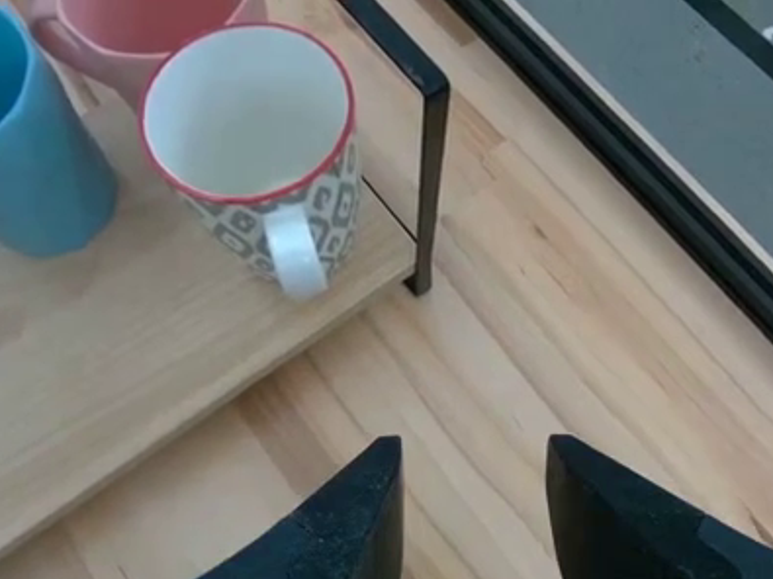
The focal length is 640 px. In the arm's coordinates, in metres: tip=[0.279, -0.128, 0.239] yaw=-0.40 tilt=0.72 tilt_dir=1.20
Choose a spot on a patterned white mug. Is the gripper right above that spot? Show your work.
Patterned white mug: at (245, 114)
Where the gripper would land: (455, 545)
Offset right in the image ≈ -0.093 m
Offset up in the image ≈ 0.174 m
Image right, in the arm's axes = (cos(yaw), sin(yaw)) = (cos(-0.40), sin(-0.40)) = (0.921, -0.389)
Image up, in the arm's axes = (-sin(yaw), cos(yaw)) = (0.389, 0.921)
Move = offset right × image right + offset up × image up = -0.093 × (0.921, -0.389) + 0.174 × (0.389, 0.921) = (-0.018, 0.196) m
New position = tip + move = (0.279, -0.128) + (-0.018, 0.196) = (0.261, 0.068) m
Length of the move = √((-0.018)² + 0.196²) = 0.197 m
Lined up (within 0.02 m)? 0.197 ≥ 0.02, so no
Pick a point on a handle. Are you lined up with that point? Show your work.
Handle: at (290, 237)
Where the gripper would land: (455, 545)
Offset right in the image ≈ -0.064 m
Offset up in the image ≈ 0.103 m
Image right, in the arm's axes = (cos(yaw), sin(yaw)) = (cos(-0.40), sin(-0.40)) = (0.921, -0.389)
Image up, in the arm's axes = (-sin(yaw), cos(yaw)) = (0.389, 0.921)
Move = offset right × image right + offset up × image up = -0.064 × (0.921, -0.389) + 0.103 × (0.389, 0.921) = (-0.019, 0.120) m
New position = tip + move = (0.279, -0.128) + (-0.019, 0.120) = (0.260, -0.008) m
Length of the move = √((-0.019)² + 0.120²) = 0.121 m
Lined up (within 0.02 m)? 0.121 ≥ 0.02, so no
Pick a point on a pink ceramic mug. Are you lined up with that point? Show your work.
Pink ceramic mug: at (106, 34)
Where the gripper would land: (455, 545)
Offset right in the image ≈ -0.166 m
Offset up in the image ≈ 0.223 m
Image right, in the arm's axes = (cos(yaw), sin(yaw)) = (cos(-0.40), sin(-0.40)) = (0.921, -0.389)
Image up, in the arm's axes = (-sin(yaw), cos(yaw)) = (0.389, 0.921)
Move = offset right × image right + offset up × image up = -0.166 × (0.921, -0.389) + 0.223 × (0.389, 0.921) = (-0.066, 0.270) m
New position = tip + move = (0.279, -0.128) + (-0.066, 0.270) = (0.213, 0.142) m
Length of the move = √((-0.066)² + 0.270²) = 0.278 m
Lined up (within 0.02 m)? 0.278 ≥ 0.02, so no
